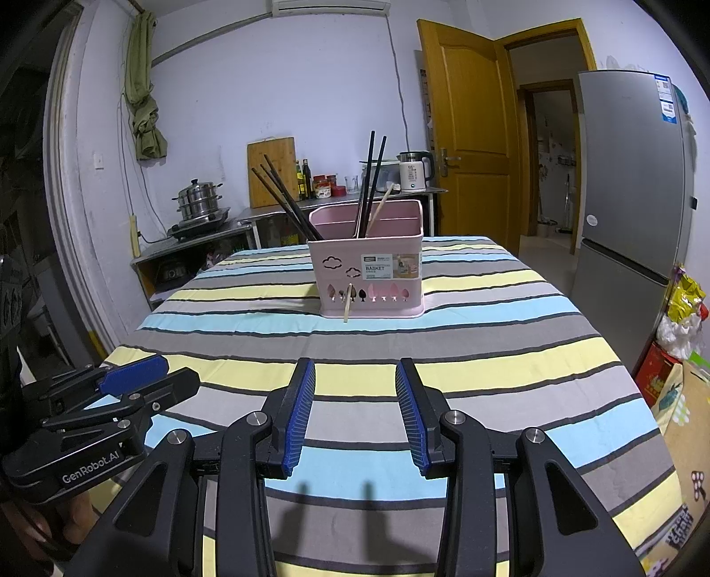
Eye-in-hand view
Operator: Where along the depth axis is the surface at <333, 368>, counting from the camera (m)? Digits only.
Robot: 0.283
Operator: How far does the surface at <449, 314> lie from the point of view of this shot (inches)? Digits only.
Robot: 13.5
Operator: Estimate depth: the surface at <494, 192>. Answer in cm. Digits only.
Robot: 169.1
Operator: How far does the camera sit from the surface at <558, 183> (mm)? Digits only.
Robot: 2813
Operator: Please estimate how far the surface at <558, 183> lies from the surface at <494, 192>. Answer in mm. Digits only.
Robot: 2372
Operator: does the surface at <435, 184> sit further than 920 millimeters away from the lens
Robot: Yes.
